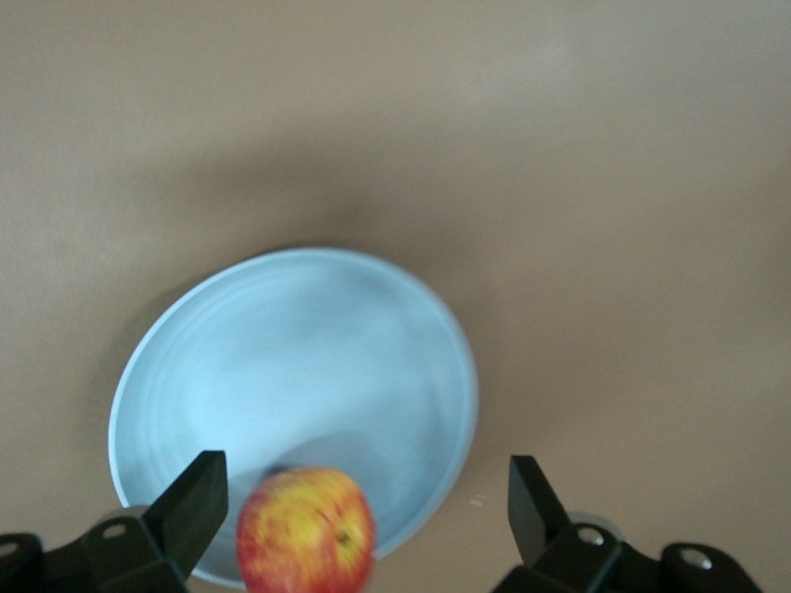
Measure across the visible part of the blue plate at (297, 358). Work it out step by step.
True size: about 20.0 cm
Opposite edges: (107, 453), (474, 372)
Apparent size = sqrt((474 - 107)^2 + (453 - 372)^2) = 376 px
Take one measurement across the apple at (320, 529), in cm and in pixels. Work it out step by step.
True size: about 7.5 cm
Opposite edges: (237, 529), (375, 529)
Apparent size = 375 - 237 = 138 px
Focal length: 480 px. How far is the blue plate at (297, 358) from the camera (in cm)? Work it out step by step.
Depth = focal length * true size / apparent size = 480 * 20.0 / 376 = 25.5 cm
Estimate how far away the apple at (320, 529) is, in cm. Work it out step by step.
Depth = focal length * true size / apparent size = 480 * 7.5 / 138 = 26.1 cm
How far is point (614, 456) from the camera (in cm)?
38.5
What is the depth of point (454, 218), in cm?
29.6
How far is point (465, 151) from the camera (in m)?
0.29
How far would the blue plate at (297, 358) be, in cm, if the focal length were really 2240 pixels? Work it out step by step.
Depth = focal length * true size / apparent size = 2240 * 20.0 / 376 = 119.1 cm
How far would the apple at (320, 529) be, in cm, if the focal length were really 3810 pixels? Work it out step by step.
Depth = focal length * true size / apparent size = 3810 * 7.5 / 138 = 207.1 cm
